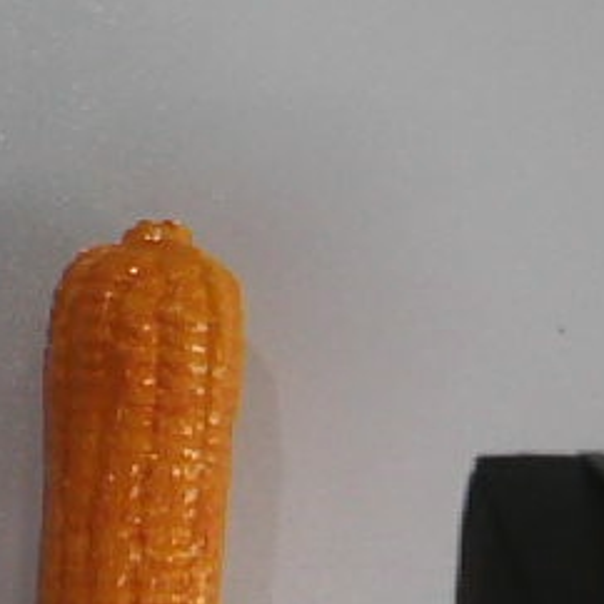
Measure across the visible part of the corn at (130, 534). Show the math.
True size ≈ 3.8 cm
Opposite edges: (43, 531), (223, 539)
Size in the image = √((223 - 43)² + (539 - 531)²) = 180 px
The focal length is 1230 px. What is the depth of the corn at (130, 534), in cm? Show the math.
Depth = focal length × true size / size in the image = 1230 × 3.8 / 180 = 26.0 cm
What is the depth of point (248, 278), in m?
0.306
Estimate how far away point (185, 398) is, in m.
0.256
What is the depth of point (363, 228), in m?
0.308
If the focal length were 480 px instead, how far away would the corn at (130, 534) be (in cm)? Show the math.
Depth = focal length × true size / size in the image = 480 × 3.8 / 180 = 10.1 cm
